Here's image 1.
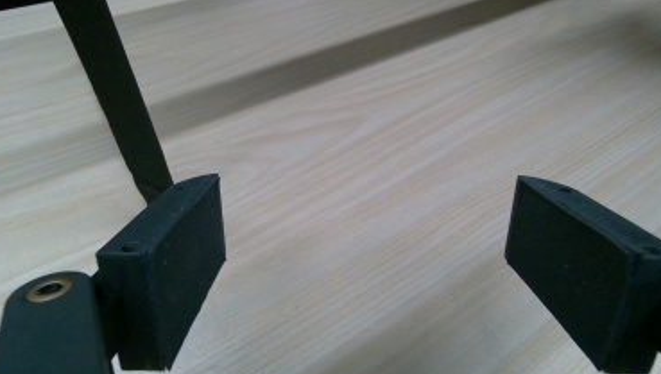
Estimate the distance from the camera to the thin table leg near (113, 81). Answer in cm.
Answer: 9.7 centimeters
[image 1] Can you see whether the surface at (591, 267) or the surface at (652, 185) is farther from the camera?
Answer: the surface at (652, 185)
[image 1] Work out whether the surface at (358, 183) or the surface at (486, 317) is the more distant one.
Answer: the surface at (358, 183)
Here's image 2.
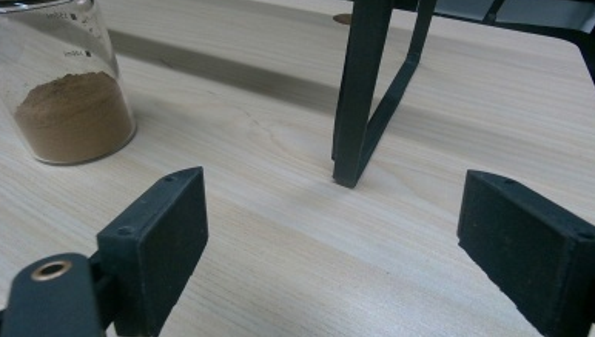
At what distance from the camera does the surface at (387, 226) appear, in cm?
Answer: 9.9 centimeters
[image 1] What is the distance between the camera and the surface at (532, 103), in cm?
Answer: 18.8 centimeters
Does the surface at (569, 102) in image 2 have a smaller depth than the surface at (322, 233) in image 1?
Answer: no
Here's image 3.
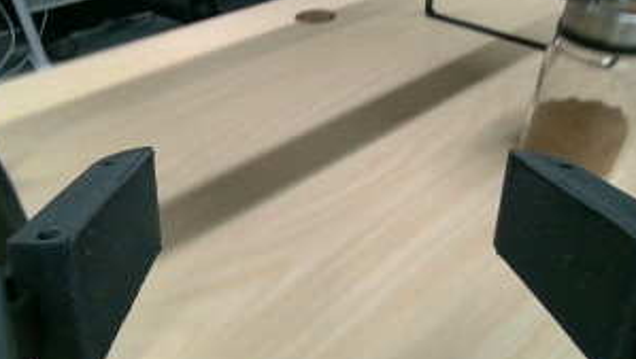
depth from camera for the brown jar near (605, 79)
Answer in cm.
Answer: 20.5 centimeters
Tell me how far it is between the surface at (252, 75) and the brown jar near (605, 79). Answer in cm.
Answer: 22.7 centimeters
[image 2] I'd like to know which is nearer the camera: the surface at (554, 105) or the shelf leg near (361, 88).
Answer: the shelf leg near (361, 88)
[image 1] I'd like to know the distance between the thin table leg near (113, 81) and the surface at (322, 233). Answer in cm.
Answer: 7.6 centimeters
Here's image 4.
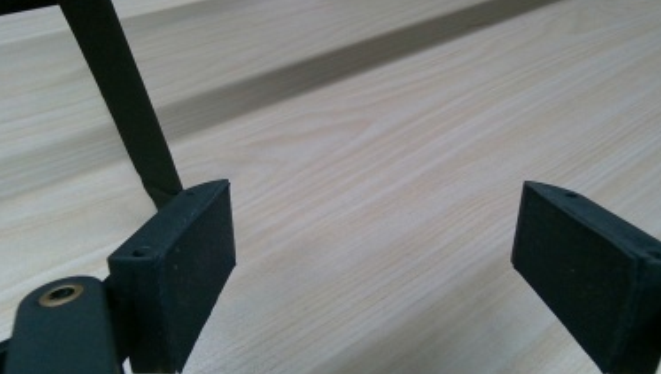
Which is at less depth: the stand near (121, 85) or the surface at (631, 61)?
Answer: the stand near (121, 85)
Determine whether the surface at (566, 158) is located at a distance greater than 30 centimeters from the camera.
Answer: no
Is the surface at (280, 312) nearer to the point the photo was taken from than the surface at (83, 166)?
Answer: yes
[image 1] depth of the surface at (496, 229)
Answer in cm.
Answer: 13.3 centimeters
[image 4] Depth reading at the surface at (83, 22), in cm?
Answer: 8.7 centimeters
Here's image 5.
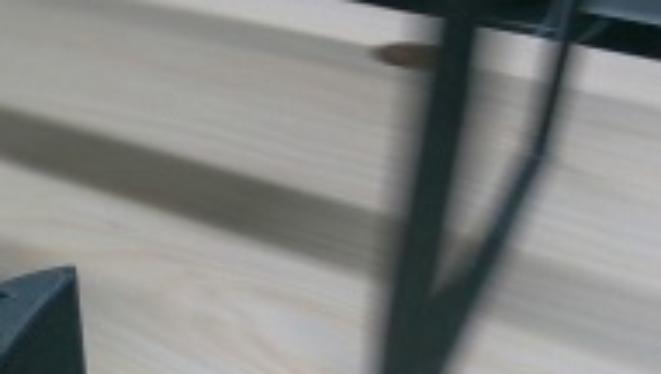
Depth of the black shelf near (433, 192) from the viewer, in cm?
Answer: 9.3 centimeters
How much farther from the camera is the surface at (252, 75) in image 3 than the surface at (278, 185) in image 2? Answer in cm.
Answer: 23.5 centimeters
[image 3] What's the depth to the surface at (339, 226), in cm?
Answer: 22.3 centimeters
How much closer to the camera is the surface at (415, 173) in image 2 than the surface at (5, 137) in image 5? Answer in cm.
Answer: 9.0 centimeters
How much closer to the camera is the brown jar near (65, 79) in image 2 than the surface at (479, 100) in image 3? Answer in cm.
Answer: 21.1 centimeters
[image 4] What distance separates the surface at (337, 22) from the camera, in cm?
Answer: 26.9 centimeters
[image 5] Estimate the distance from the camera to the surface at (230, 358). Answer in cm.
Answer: 13.2 centimeters
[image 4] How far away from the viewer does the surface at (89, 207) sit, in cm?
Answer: 14.9 centimeters
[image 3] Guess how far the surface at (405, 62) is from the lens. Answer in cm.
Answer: 36.0 centimeters
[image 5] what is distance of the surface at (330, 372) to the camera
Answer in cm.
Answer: 13.1 centimeters
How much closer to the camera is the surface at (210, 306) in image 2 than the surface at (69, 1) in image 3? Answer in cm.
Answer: 158.5 centimeters
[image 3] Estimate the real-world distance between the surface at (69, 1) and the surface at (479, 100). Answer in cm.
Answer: 183.4 centimeters
